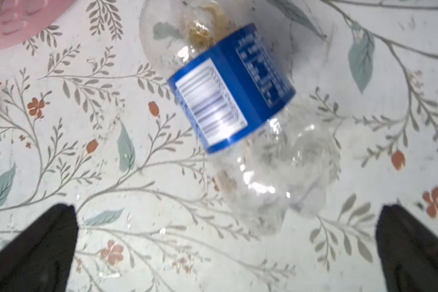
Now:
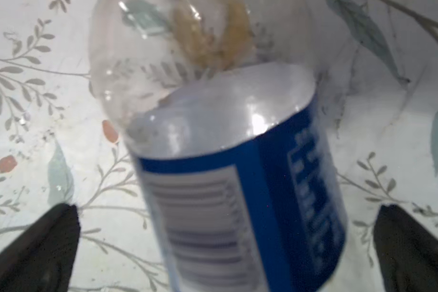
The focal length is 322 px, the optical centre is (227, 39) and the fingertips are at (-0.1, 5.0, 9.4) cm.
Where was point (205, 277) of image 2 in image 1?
[213, 124]
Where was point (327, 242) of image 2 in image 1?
[273, 93]
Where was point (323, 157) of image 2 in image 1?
[261, 53]
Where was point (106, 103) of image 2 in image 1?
[149, 90]
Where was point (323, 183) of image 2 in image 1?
[263, 64]
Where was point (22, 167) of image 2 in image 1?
[101, 146]
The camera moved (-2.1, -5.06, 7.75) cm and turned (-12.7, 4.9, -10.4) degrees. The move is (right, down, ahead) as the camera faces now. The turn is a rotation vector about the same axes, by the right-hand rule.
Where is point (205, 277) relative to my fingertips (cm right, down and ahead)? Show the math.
Same point in image 1: (213, 124)
Lens distortion: small
With the camera's turn undone = (213, 124) rotated by (12.7, -4.9, 10.4) degrees = (178, 45)
Disparity in y = 45 - 277 = -232 px
Pixels from centre = 45 - 39 = 6 px
Depth = (focal length · move down - pixels from centre · move ahead) / disparity = (322 · (-5.06) - 6 · 7.75) / (-232) = (-1629.32 - 46.5) / (-232) = -1675.82 / (-232) = 7.2 cm
Right of the camera ≈ -0.5 cm
Down from the camera ≈ 5.0 cm
Offset = (right, down, depth) - fingertips = (-0.5, 5.0, 7.2) - (-0.1, 5.0, 9.4) = (-0.4, 0.0, -2.2) cm
If I closed now, would that point be between the fingertips? yes
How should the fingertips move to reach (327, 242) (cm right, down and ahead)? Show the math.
Same point in image 1: (273, 93)
Lens distortion: small
With the camera's turn undone = (273, 93) rotated by (12.7, -4.9, 10.4) degrees = (241, 26)
Disparity in y = 26 - 242 = -216 px
Pixels from centre = 26 - 39 = -13 px
Depth = (focal length · move down - pixels from centre · move ahead) / disparity = (322 · (-5.06) - (-13) · 7.75) / (-216) = (-1629.32 - (-100.75)) / (-216) = -1528.57 / (-216) = 7.1 cm
Right of the camera ≈ 2.2 cm
Down from the camera ≈ 4.2 cm
Offset = (right, down, depth) - fingertips = (2.2, 4.2, 7.1) - (-0.1, 5.0, 9.4) = (2.3, -0.8, -2.3) cm
If I closed now, would that point be between the fingertips? no
